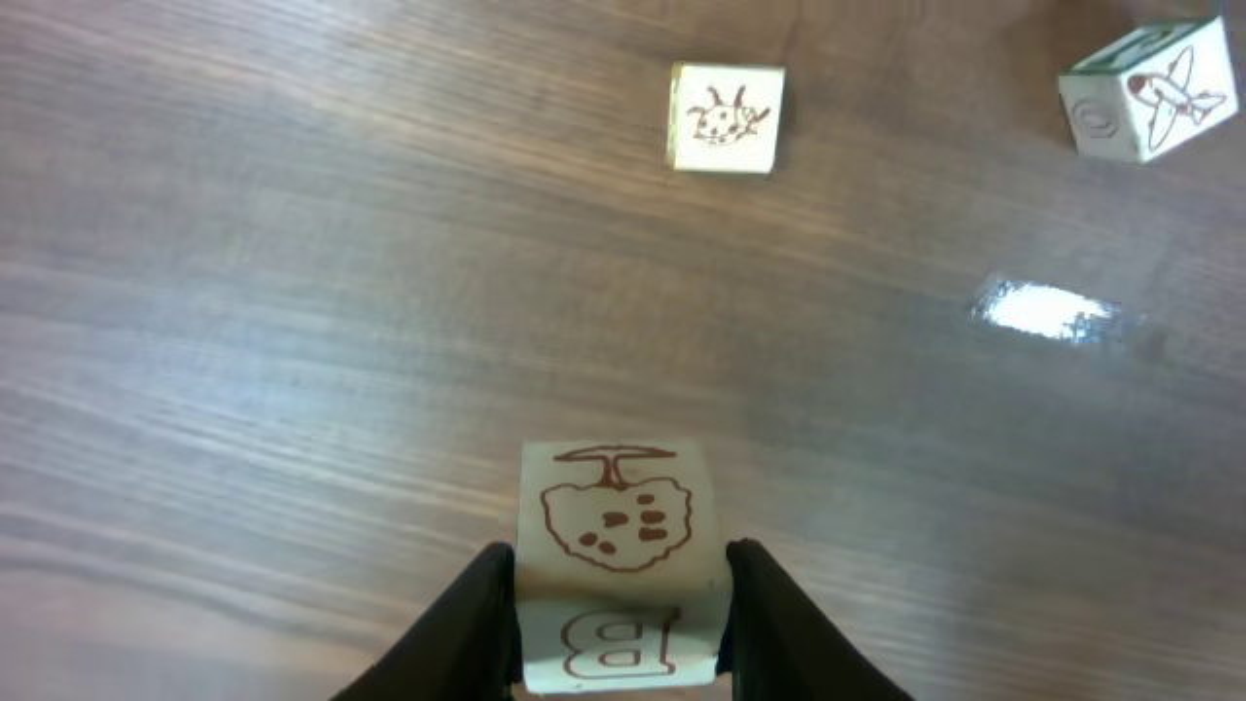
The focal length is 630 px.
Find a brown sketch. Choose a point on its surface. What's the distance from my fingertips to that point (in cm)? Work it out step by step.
Where the fingertips would meet: at (618, 576), depth ≈ 9.5 cm
Brown sketch: at (616, 522), depth ≈ 9.2 cm
Ahead = object depth − fingertip depth = 9.2 − 9.5 = -0.3 cm
Right of the fingertips ≈ 0.0 cm
Down from the fingertips ≈ -0.9 cm
Total distance = √(ahead² + right² + down²) = √((-0.3)² + 0.0² + (-0.9)²) = 0.9 cm
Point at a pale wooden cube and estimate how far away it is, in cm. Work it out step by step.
Position in the image: (725, 96)
Edges: (671, 116), (779, 120)
Apparent size = √((779 − 671)² + (120 − 116)²) = 108 px
Actual size ≈ 3.3 cm
Depth = focal length × actual size ÷ apparent size = 630 × 3.3 ÷ 108 = 19.2 cm
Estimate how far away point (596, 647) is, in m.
0.09
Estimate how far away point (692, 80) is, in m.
0.18
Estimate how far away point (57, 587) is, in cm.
29.1
